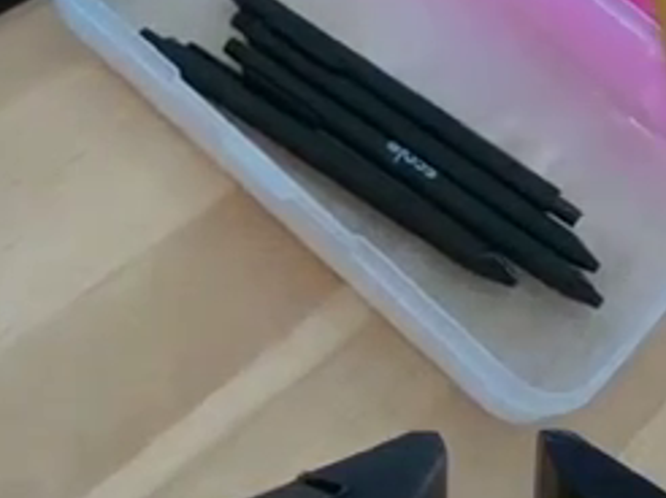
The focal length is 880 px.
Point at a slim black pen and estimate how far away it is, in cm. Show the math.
Position in the image: (328, 158)
Edge pixels: (145, 33), (515, 283)
Size in pixels = sqrt((515 - 145)^2 + (283 - 33)^2) = 447 px
Actual size: about 14.4 cm
Depth = focal length * actual size / size in pixels = 880 * 14.4 / 447 = 28.3 cm
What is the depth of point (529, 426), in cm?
25.8
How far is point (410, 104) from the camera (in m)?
0.29
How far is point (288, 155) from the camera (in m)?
0.28
